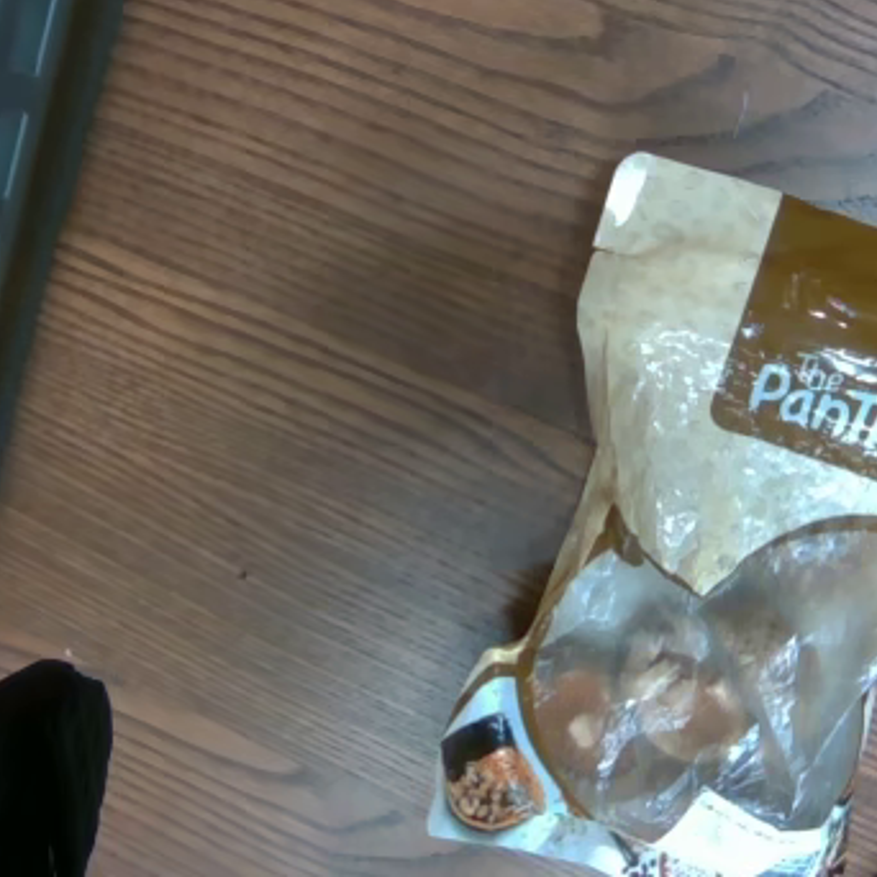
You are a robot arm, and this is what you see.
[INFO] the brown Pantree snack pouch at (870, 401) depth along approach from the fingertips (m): 0.12
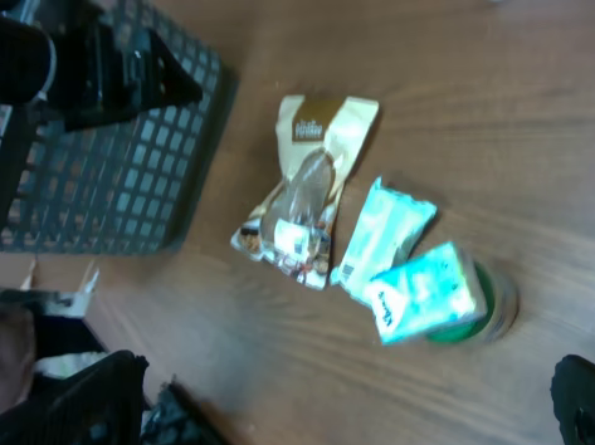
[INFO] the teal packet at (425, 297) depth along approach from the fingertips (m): 0.16
